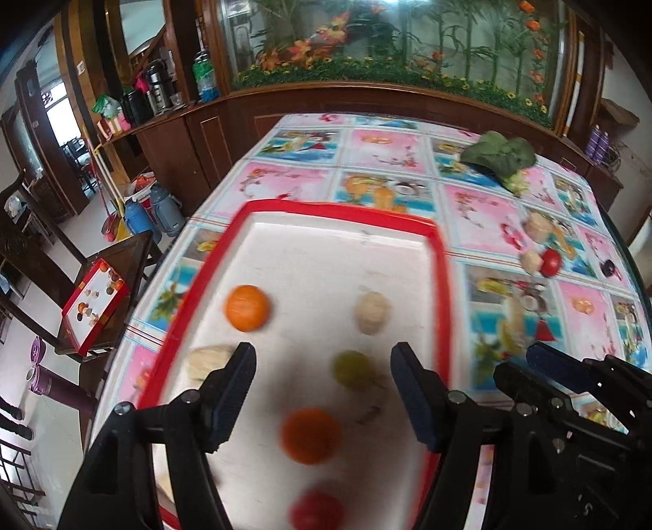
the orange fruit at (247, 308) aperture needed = 3.4 cm
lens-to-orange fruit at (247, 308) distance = 17.4 cm
